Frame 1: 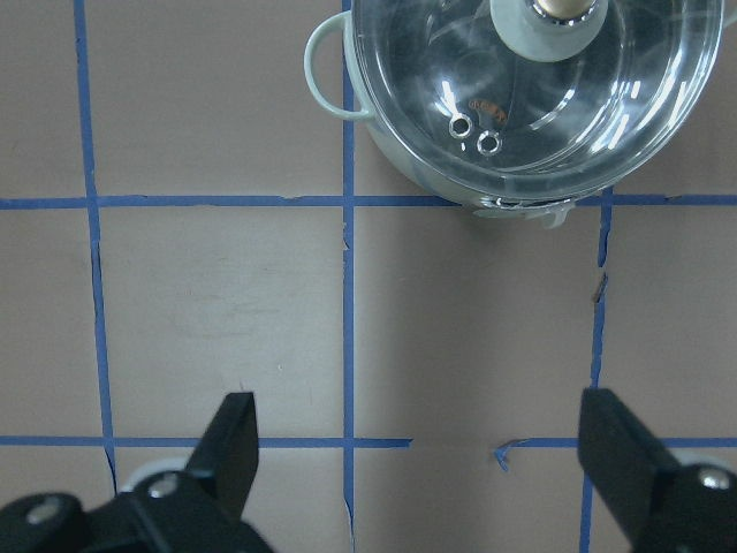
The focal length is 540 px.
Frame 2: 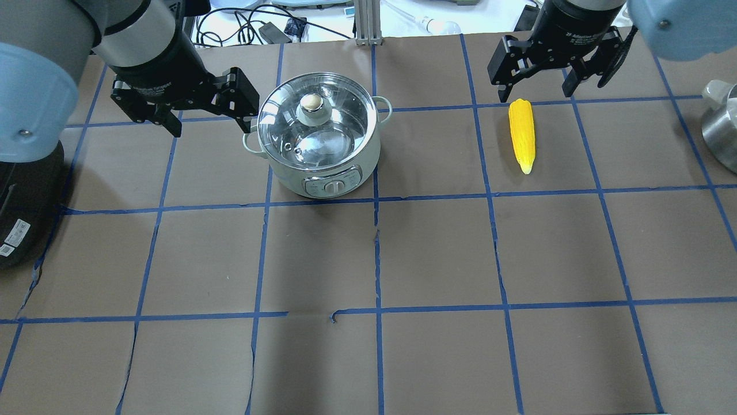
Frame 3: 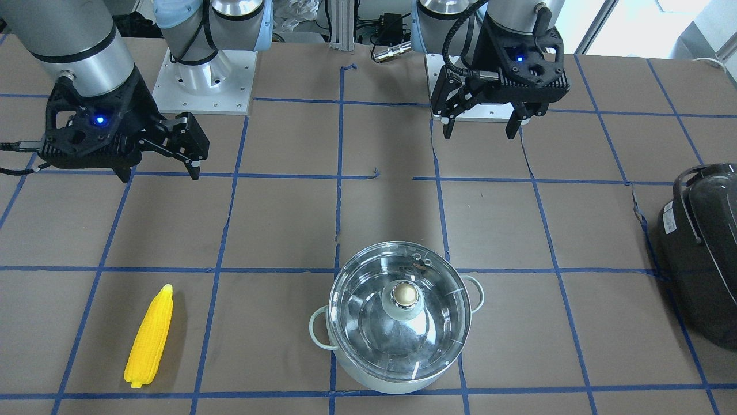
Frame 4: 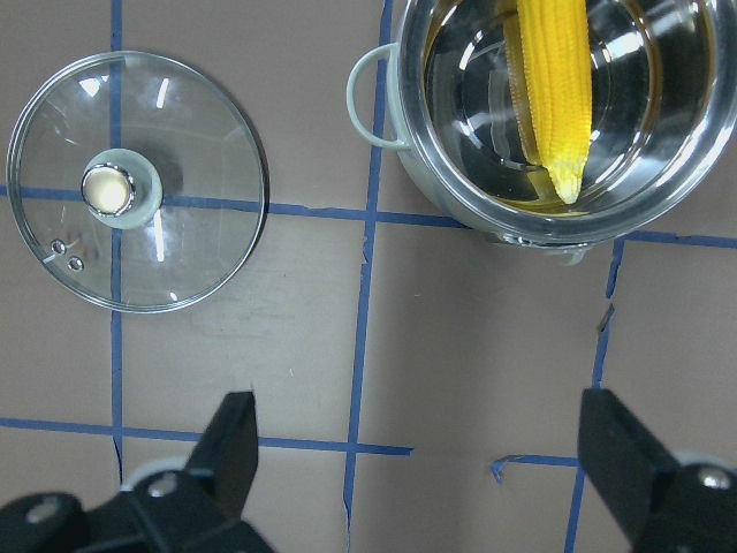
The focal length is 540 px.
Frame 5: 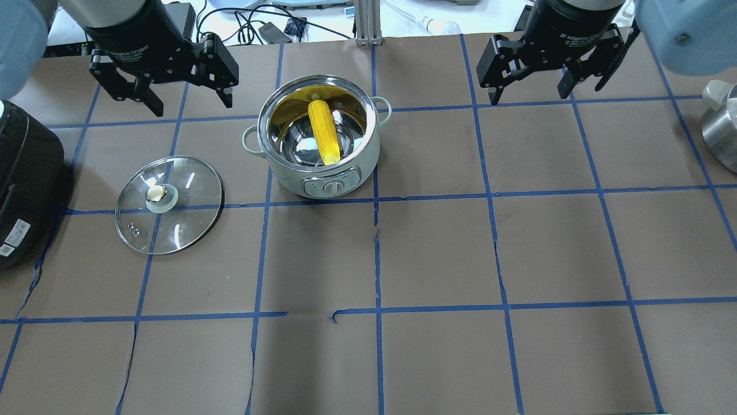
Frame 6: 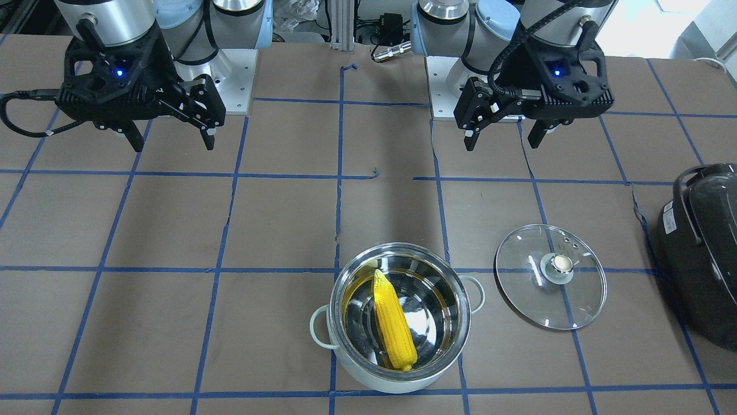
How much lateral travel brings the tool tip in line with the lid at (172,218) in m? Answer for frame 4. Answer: 0.213 to the left
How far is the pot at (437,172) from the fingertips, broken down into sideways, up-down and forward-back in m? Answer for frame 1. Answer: 0.024 to the right, 0.063 up, 0.221 forward
